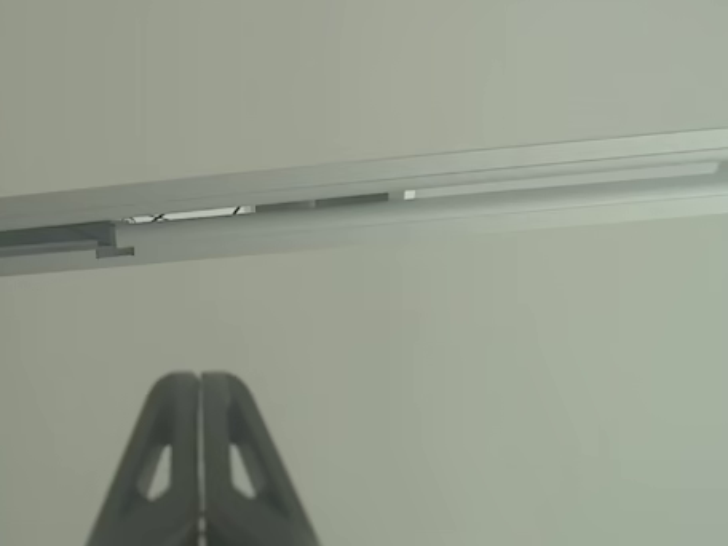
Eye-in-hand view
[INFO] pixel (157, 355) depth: 0.735 m
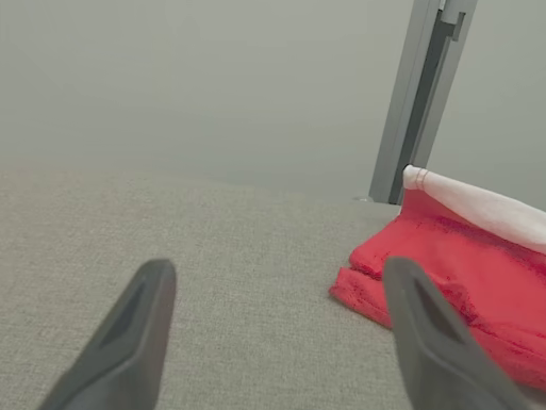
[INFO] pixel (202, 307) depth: 0.289 m
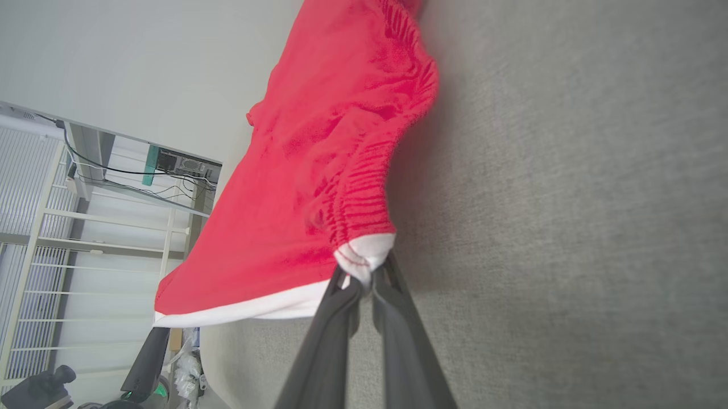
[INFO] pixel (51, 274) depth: 1.484 m
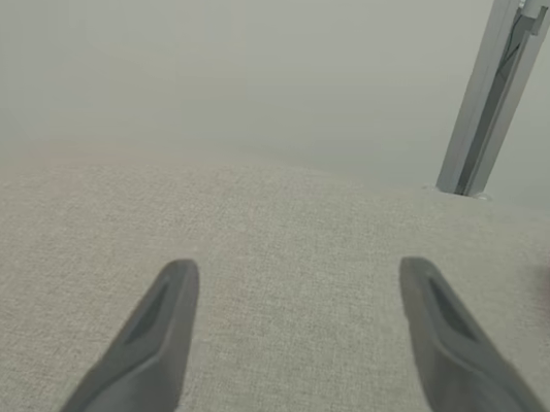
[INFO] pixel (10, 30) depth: 0.757 m
